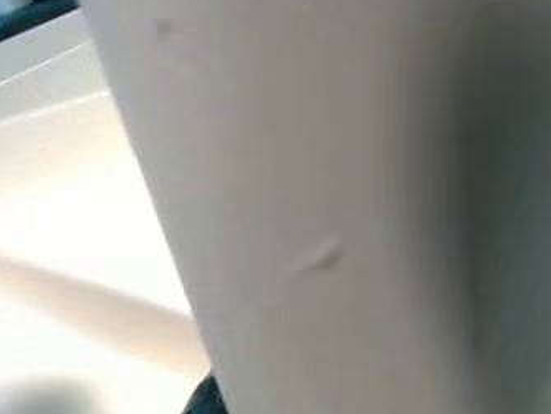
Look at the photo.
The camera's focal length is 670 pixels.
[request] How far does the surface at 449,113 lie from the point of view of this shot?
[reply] ~1.7 inches
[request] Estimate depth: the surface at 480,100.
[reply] ~1.7 inches
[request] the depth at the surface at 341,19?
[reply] ~1.7 inches
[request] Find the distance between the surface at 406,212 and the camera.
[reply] ~1.8 inches
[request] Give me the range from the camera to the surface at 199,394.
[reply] ~2.9 inches
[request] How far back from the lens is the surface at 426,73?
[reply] ~1.7 inches
